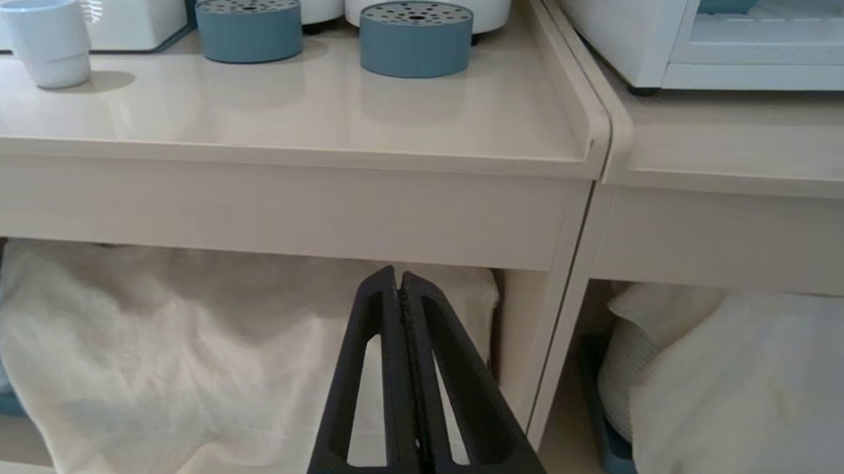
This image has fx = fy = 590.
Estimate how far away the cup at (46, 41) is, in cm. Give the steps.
Actual size ≈ 7.4 cm
Endpoints: (12, 51), (87, 30)
Apparent size = √((87 − 12)² + (51 − 30)²) = 78 px
Depth = focal length × actual size ÷ apparent size = 590 × 7.4 ÷ 78 = 56.0 cm
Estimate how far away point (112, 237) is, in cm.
56.5
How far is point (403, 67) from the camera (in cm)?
60.9
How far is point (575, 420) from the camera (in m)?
0.888
